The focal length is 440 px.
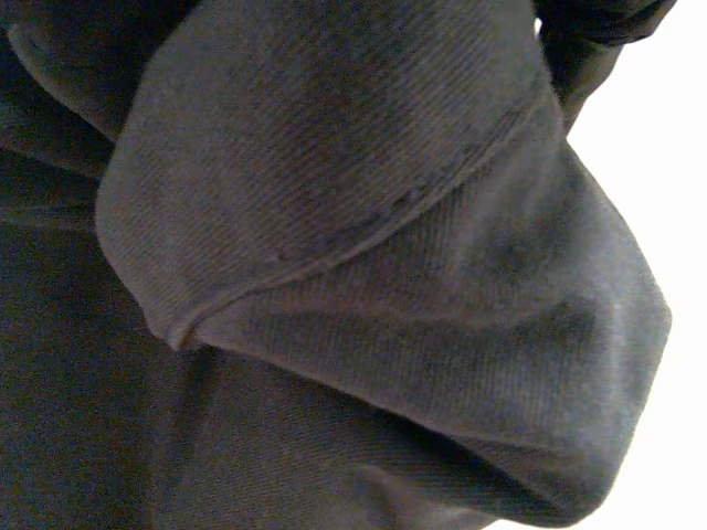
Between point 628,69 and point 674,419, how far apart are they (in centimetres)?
49.0

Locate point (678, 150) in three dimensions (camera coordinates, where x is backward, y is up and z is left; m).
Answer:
(-0.609, 0.157, -0.465)

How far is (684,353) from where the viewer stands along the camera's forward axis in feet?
1.757

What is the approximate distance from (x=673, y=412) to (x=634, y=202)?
0.883 ft

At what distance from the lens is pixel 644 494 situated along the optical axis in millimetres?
489

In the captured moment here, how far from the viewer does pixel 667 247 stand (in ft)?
1.871

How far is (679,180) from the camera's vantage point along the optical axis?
59.8 centimetres

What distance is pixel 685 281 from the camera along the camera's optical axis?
1.839ft

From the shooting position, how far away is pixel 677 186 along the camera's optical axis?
1.954 feet

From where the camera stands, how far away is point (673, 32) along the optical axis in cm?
66.3

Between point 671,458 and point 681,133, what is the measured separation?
0.441 meters

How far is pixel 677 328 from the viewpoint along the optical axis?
0.543 meters

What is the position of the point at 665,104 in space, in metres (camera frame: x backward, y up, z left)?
(-0.627, 0.229, -0.460)

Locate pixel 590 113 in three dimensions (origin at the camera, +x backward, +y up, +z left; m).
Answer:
(-0.614, 0.211, -0.342)

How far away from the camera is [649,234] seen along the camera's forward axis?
57.3 centimetres
